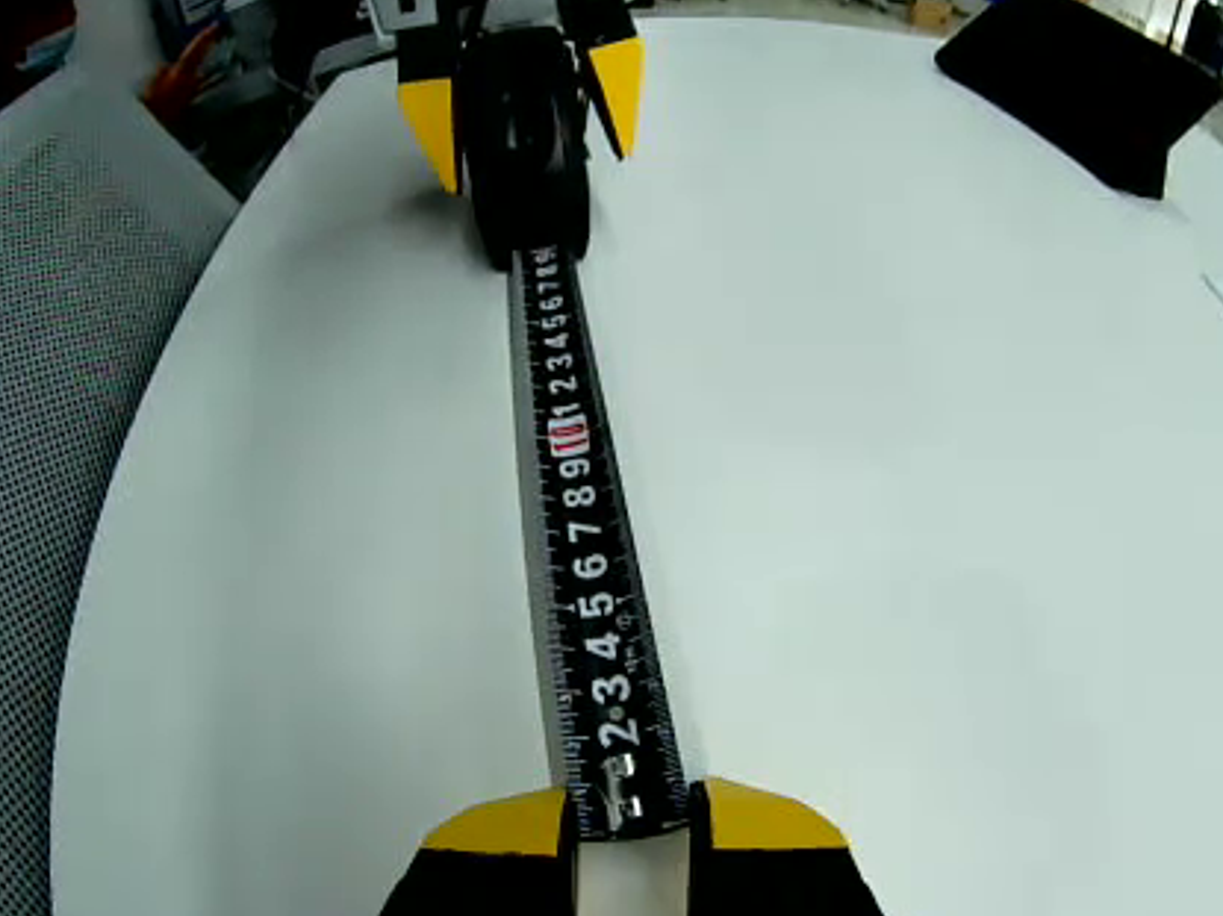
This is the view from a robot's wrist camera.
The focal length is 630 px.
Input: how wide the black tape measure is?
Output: 0.026 m
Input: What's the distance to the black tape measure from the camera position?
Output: 0.116 m
